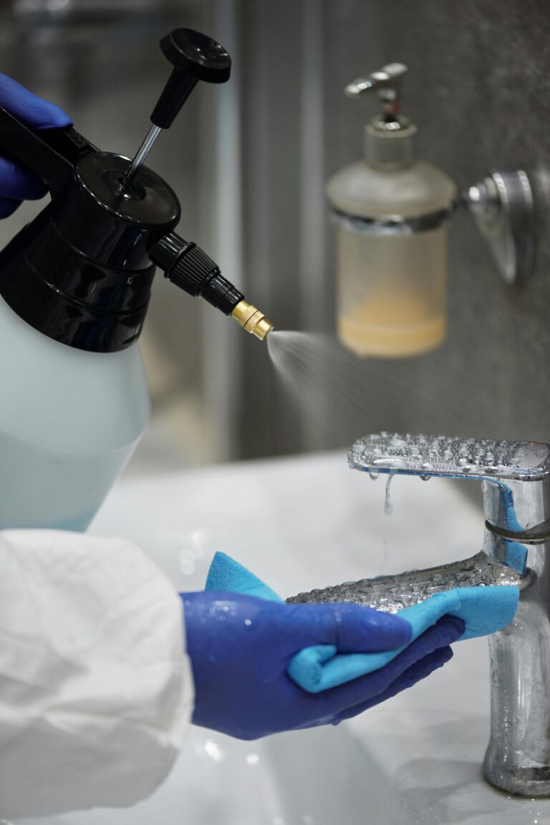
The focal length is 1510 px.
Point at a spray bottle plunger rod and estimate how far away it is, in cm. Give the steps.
Location: (181, 83)
Opposite edges: (120, 191), (206, 36)
Apparent span = sqrt((206 - 120)^2 + (191 - 36)^2) = 177 px
True span: about 9.1 cm
Depth = focal length * true span / apparent span = 1510 * 9.1 / 177 = 77.6 cm
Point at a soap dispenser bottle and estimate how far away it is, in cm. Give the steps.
Location: (389, 234)
Opposite edges: (387, 66), (394, 355)
Apparent span = sqrt((394 - 387)^2 + (355 - 66)^2) = 289 px
True span: about 20.7 cm
Depth = focal length * true span / apparent span = 1510 * 20.7 / 289 = 108.2 cm
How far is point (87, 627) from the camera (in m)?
0.72
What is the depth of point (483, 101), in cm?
107.4
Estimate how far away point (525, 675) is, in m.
0.84
